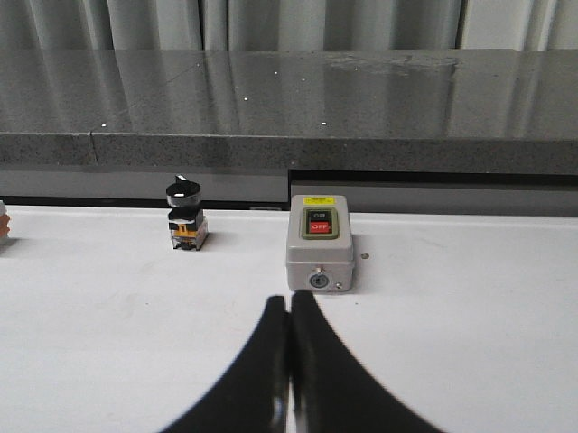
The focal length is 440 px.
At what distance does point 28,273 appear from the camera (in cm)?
43.2

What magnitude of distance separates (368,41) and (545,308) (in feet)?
2.831

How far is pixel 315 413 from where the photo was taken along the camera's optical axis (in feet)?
0.211

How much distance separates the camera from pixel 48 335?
14.15 inches

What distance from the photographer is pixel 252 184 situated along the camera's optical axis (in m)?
0.534

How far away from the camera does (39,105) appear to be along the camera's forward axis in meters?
0.609

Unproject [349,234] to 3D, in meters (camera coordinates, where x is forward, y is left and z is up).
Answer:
(0.397, -0.056, -0.025)

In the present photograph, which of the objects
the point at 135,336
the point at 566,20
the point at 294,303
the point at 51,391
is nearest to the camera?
the point at 294,303

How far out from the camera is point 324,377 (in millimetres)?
74

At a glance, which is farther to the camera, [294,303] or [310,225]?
[310,225]

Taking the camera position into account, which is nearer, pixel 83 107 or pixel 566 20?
pixel 83 107

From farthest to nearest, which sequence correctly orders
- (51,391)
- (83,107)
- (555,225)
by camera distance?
1. (83,107)
2. (555,225)
3. (51,391)

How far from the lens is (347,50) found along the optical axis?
1010mm

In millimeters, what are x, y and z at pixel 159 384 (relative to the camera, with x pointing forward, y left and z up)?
(317, 90, -127)

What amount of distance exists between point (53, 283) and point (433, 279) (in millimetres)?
356

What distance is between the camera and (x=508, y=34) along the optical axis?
100.4cm

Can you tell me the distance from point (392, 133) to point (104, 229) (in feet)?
1.123

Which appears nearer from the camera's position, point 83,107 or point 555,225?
point 555,225

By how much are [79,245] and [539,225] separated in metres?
0.504

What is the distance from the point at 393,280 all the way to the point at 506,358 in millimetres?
114

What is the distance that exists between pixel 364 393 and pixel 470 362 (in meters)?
0.300

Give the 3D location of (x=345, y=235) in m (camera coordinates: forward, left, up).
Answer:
(0.393, -0.053, -0.026)

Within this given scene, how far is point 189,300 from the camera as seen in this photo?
1.305ft
